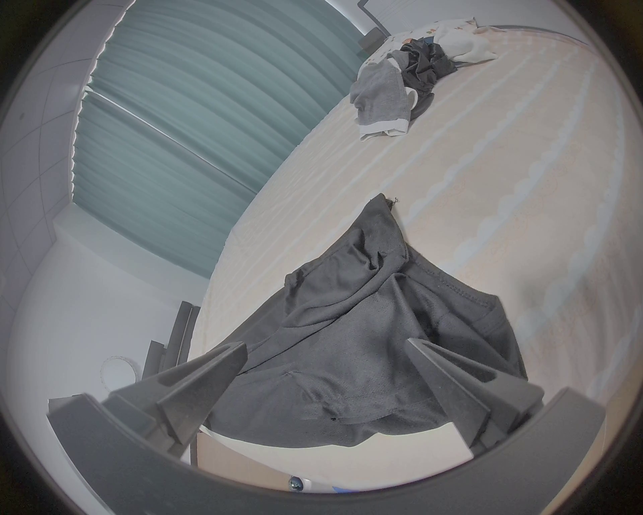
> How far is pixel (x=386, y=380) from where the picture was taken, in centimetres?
11.0
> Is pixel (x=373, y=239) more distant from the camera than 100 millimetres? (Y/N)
Y
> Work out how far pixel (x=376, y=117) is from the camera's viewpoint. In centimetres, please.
28.9
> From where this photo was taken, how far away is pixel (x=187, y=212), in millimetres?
1604
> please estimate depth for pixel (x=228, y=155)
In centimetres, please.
131.2
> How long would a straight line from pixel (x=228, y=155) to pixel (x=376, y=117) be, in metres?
1.534
